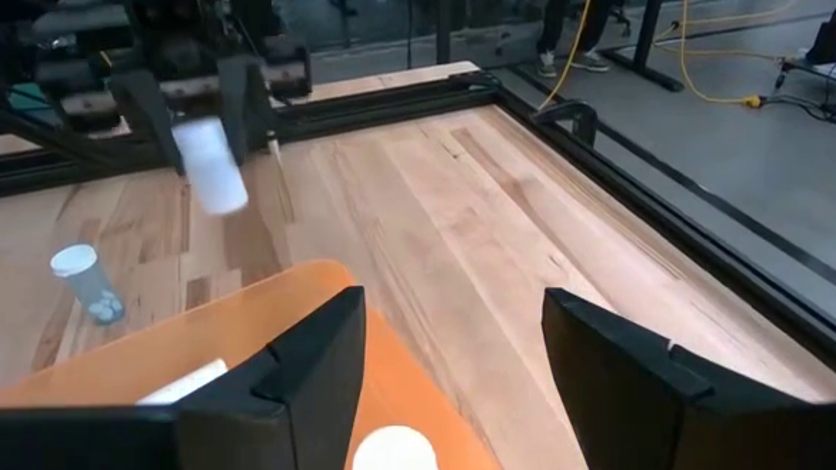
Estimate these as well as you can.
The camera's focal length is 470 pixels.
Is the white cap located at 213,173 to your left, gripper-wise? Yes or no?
Yes.
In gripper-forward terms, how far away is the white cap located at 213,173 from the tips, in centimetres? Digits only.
20.5
